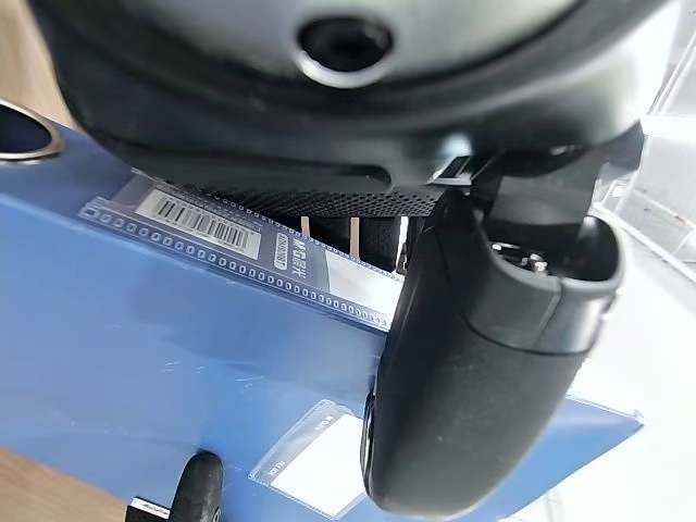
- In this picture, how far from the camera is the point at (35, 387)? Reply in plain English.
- Roughly 12.1 cm from the viewpoint.
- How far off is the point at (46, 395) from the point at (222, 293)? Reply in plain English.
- About 9.2 cm.
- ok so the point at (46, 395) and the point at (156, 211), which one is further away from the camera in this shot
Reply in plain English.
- Farther: the point at (46, 395)
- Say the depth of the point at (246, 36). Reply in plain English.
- It's about 4.4 cm away.
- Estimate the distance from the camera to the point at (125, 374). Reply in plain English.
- Roughly 11.5 cm.
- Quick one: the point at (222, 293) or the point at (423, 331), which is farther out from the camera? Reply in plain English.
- The point at (222, 293) is more distant.
